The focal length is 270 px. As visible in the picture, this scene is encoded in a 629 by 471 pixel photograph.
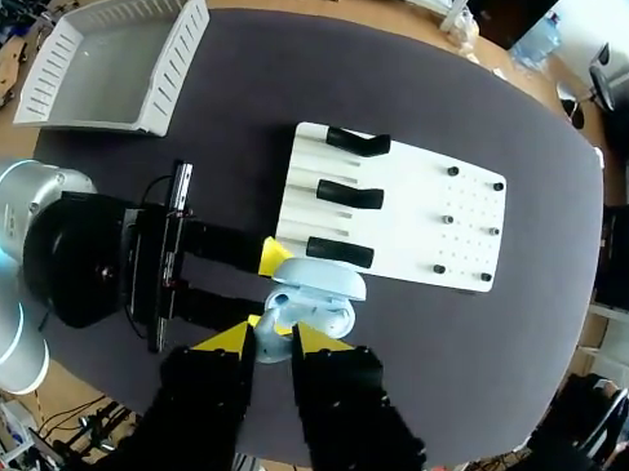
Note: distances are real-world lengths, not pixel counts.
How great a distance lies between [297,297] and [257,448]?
351mm

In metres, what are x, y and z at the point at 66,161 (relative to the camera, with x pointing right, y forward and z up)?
(-0.394, 0.291, 0.118)

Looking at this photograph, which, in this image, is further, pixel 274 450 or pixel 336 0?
pixel 336 0

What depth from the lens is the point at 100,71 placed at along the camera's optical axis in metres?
0.29

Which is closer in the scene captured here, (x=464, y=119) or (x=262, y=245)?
(x=262, y=245)

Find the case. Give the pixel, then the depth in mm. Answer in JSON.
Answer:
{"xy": [320, 294], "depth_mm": 141}

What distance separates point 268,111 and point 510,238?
1.226ft

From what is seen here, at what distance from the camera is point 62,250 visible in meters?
0.08

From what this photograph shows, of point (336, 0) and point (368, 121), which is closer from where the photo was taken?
point (368, 121)

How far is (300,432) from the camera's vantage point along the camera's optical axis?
1.046 feet

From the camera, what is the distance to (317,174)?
0.30 m

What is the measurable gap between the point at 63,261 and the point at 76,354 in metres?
0.41

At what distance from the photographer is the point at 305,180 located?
0.30 m

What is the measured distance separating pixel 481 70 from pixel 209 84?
410 millimetres

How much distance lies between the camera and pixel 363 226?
0.30 m

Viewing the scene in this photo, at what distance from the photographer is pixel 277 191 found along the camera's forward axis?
0.31 m

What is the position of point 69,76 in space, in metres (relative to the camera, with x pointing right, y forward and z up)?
(-0.450, 0.286, 0.303)

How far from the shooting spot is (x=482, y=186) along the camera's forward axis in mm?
310
